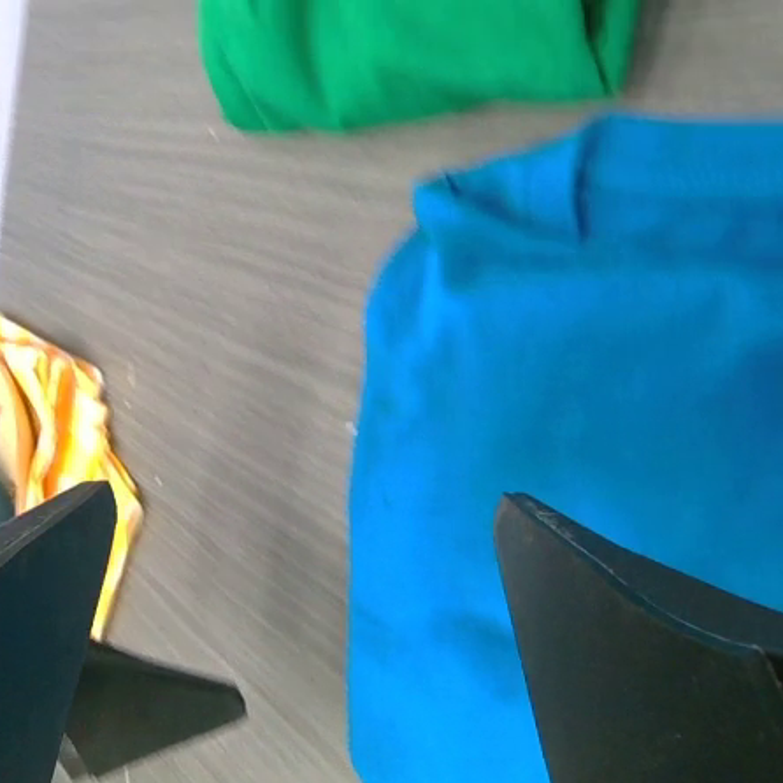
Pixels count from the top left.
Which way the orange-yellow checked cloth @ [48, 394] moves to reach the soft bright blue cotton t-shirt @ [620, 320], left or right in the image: right.
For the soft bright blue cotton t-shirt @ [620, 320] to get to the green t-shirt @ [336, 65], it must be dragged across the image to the left.
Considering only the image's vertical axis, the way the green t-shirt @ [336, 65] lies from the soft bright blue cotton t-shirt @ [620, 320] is up.
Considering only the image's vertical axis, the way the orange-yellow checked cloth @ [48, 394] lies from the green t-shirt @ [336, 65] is down.
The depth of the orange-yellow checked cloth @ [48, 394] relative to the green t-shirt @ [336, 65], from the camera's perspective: farther.
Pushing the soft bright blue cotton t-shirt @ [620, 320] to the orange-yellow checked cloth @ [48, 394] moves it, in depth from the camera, farther
